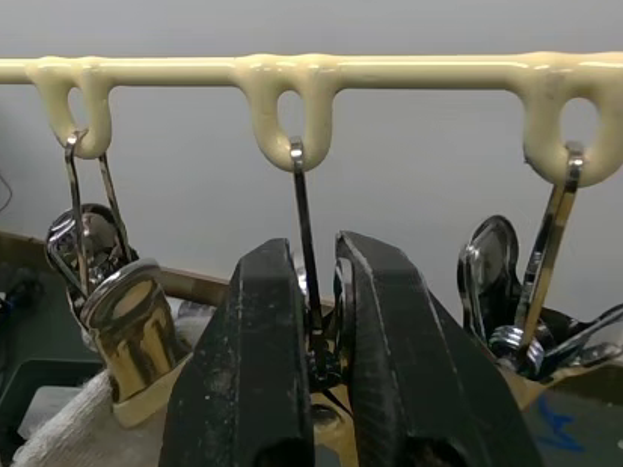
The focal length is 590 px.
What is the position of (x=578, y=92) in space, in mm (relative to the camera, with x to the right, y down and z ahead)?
(47, -25, 106)

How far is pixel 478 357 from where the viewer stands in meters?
0.072

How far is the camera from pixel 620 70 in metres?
0.104

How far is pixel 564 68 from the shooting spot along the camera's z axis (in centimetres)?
10.5

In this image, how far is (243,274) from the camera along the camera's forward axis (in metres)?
0.083

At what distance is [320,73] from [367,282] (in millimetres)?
48

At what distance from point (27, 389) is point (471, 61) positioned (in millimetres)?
1042

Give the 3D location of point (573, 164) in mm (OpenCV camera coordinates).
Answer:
(50, -13, 116)

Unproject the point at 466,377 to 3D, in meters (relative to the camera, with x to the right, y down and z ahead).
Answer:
(0.017, 0.016, 0.069)

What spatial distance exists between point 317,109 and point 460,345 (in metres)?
0.059

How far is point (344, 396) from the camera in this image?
3.64 inches

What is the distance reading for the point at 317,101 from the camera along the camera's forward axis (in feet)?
0.376

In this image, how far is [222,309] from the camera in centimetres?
8.1

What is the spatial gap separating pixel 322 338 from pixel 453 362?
1.07 inches

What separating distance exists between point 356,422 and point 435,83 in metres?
0.065

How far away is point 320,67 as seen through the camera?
4.46 inches

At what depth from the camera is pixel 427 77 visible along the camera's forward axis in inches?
4.44
